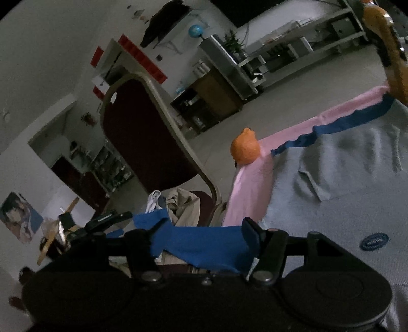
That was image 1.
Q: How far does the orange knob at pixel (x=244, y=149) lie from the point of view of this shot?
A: 0.559 meters.
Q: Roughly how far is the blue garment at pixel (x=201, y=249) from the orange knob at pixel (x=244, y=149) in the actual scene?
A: 0.314 meters.
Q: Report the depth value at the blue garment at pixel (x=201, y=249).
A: 0.416 meters.
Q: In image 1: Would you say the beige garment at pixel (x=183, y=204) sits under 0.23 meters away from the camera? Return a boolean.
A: False
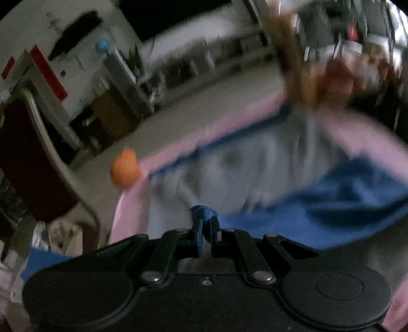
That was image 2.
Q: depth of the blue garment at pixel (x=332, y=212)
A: 0.210 meters.
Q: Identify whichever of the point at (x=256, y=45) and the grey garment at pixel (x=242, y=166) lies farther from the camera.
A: The point at (x=256, y=45).
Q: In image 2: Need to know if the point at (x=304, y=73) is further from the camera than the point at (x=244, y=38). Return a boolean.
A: False
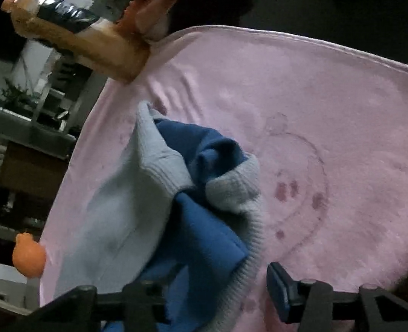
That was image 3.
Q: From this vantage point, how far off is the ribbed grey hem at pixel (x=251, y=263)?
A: 0.154 meters.
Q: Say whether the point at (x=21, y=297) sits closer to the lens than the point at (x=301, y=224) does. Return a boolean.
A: False
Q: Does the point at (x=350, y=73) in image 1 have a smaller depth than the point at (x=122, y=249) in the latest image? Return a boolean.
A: False
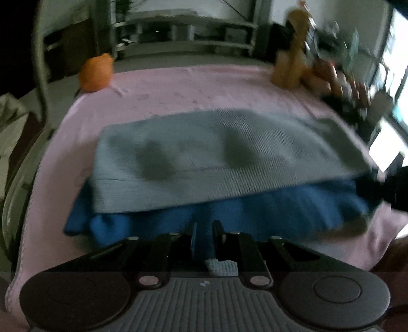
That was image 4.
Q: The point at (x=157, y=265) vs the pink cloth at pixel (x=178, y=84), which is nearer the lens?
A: The point at (x=157, y=265).
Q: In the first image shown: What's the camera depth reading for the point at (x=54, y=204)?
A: 2.637 meters.
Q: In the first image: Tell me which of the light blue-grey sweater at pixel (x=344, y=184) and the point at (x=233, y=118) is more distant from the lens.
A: The point at (x=233, y=118).
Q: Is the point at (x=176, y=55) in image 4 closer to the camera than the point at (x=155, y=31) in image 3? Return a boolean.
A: False
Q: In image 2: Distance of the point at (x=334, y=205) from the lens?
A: 0.213 meters.
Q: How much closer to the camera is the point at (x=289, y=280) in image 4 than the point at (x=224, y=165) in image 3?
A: 0.119 meters.
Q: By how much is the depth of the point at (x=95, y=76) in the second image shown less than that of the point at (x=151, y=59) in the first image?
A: 0.476 meters.
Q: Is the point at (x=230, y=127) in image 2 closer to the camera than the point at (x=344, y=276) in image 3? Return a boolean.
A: False
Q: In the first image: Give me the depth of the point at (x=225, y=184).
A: 1.410 meters.
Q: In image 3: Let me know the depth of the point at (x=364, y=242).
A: 0.113 meters.
